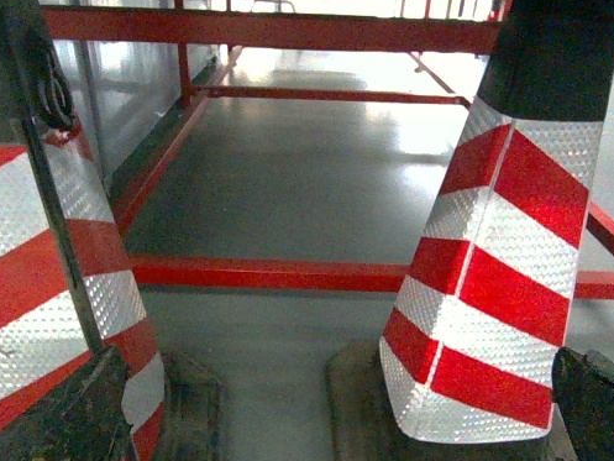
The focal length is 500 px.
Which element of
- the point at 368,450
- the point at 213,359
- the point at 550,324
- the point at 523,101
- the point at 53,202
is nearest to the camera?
the point at 53,202

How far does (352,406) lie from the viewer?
30.33 inches

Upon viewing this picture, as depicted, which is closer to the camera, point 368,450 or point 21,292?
point 21,292

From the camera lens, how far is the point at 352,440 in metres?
0.712

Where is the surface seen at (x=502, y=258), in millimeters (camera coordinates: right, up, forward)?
(209, -31, 537)

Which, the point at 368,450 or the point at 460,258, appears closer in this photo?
the point at 460,258

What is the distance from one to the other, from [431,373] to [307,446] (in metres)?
0.249

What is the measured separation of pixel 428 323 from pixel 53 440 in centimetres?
56.3

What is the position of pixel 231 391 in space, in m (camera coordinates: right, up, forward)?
(-0.125, -0.267, 0.814)

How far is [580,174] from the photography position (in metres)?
0.508

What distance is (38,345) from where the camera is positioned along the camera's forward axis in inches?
17.97

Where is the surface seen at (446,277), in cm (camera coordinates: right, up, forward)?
(15.8, -5.4, 56.6)

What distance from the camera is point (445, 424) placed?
2.018 feet

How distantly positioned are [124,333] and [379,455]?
0.395 m

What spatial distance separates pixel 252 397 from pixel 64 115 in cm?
53.5

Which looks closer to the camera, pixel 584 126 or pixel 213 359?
pixel 584 126

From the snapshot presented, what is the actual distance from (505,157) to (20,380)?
0.520 metres

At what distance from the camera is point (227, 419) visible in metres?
0.764

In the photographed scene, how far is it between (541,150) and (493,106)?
0.064m

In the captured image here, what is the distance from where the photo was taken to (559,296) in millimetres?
559

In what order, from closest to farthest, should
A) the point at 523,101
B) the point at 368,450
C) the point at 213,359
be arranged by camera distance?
the point at 523,101
the point at 368,450
the point at 213,359

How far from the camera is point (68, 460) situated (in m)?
0.075

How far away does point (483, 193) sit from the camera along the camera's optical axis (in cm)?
51.8
